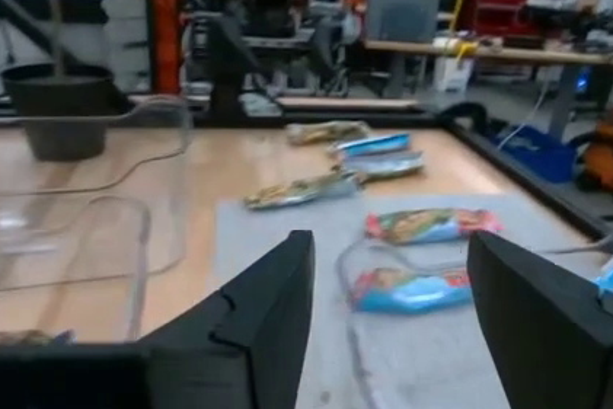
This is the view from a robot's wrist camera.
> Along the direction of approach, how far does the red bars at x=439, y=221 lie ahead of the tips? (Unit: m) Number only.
0.324
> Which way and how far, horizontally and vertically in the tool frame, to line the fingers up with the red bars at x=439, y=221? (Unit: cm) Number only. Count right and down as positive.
[8.0, 15.8]
